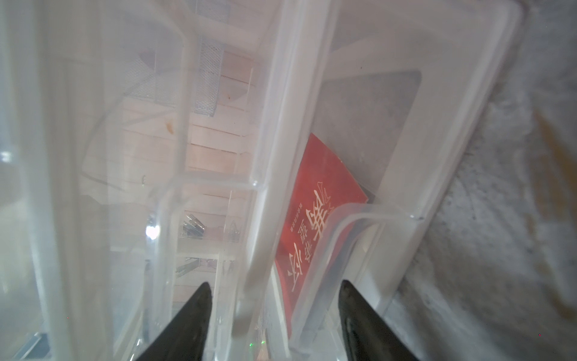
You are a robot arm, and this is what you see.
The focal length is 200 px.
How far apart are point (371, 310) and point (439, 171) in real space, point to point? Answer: 5.9 cm.
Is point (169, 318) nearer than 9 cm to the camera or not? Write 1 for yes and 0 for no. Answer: 0
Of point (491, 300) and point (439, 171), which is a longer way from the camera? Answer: Point (439, 171).
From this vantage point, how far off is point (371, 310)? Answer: 7.3 cm.
